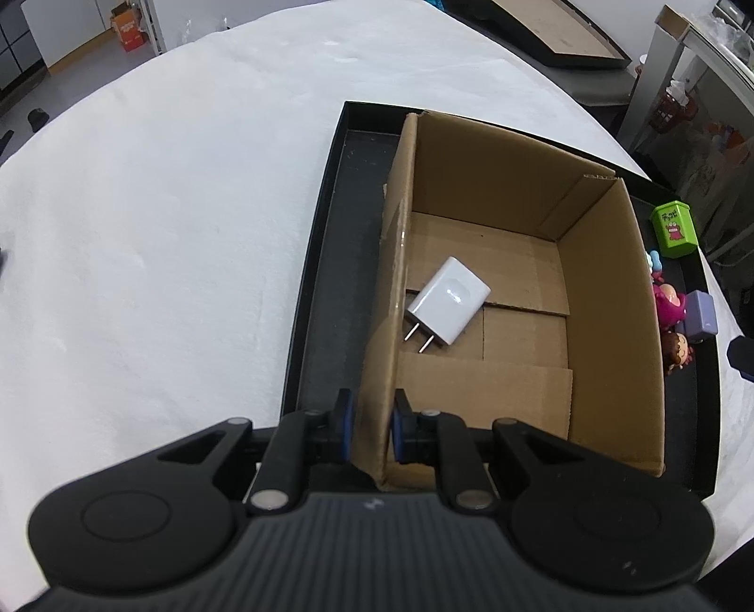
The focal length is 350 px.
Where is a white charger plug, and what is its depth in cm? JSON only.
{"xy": [447, 298], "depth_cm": 20.6}
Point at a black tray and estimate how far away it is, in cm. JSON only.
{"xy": [325, 291], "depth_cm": 23.5}
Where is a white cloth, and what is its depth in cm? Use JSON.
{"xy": [164, 235], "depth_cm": 24.9}
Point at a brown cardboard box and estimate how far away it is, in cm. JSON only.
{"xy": [607, 301], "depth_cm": 18.2}
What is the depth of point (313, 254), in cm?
22.3
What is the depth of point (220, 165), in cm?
27.7
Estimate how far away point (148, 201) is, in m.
0.261
